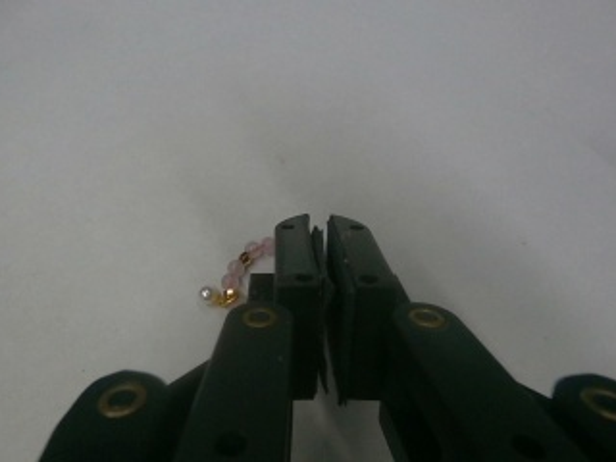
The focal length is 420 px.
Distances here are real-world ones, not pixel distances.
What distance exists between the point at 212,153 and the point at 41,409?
0.083 meters

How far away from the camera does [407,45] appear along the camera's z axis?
0.160 meters

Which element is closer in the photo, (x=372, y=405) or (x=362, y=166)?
(x=372, y=405)

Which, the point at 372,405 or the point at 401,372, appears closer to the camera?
the point at 401,372

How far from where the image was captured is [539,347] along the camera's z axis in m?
0.110

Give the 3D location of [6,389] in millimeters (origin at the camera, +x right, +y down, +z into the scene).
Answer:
(-73, 39, 96)

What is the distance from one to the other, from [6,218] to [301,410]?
0.328 feet

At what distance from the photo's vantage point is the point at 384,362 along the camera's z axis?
0.241 feet

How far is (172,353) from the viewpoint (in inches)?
4.05

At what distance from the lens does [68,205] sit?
11.9 cm

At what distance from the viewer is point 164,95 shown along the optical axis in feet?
0.462

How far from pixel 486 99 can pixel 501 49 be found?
0.028 metres

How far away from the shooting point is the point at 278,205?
124 millimetres

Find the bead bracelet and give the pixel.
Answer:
[241,268]

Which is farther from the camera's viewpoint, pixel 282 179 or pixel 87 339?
pixel 282 179

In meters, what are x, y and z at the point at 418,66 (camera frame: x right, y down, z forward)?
(0.040, -0.060, 0.155)

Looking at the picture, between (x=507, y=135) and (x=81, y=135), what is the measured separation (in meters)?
0.139

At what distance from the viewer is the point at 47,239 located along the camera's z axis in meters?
0.114
